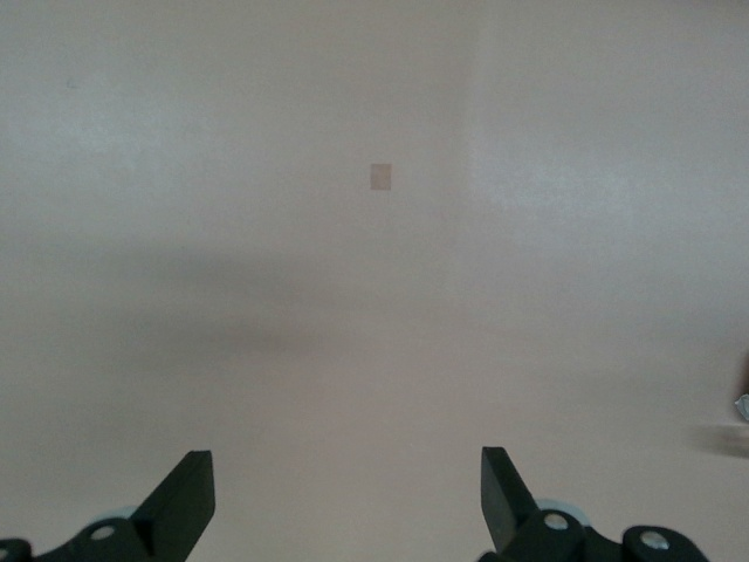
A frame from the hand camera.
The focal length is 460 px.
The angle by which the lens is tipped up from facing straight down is 8°.
